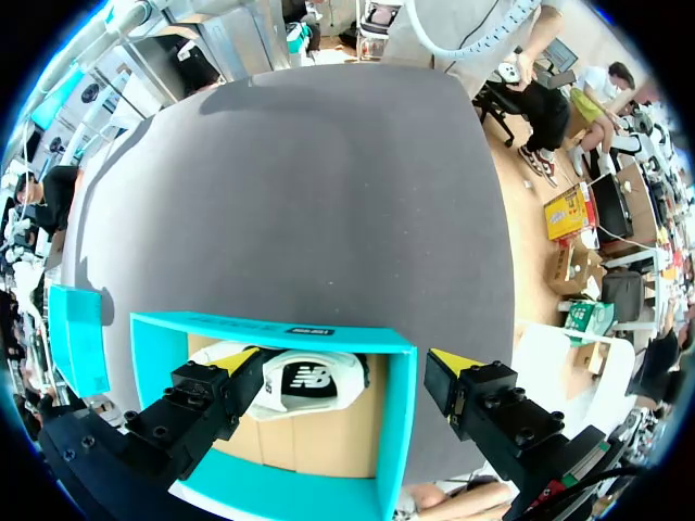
Comparing the spot at pixel <380, 347> with the spot at pixel <420, 189>, the nearer to the camera is the spot at pixel <380, 347>.
The spot at pixel <466, 91> and the spot at pixel <315, 307> are sixty-four centimetres apart.
Between the spot at pixel <380, 347> and the spot at pixel <487, 358>, the distance is twenty-six centimetres.
Checking the spot at pixel <466, 91> against the spot at pixel <315, 307>, the farther from the camera turns out to be the spot at pixel <466, 91>.
The spot at pixel <487, 358> sits thirty-two centimetres from the camera.
The vector from the spot at pixel <420, 189> to the spot at pixel <542, 287> has a length of one hundred thirty-one centimetres.
Relative to the camera, the spot at pixel <542, 287> sits at a depth of one hundred four centimetres.
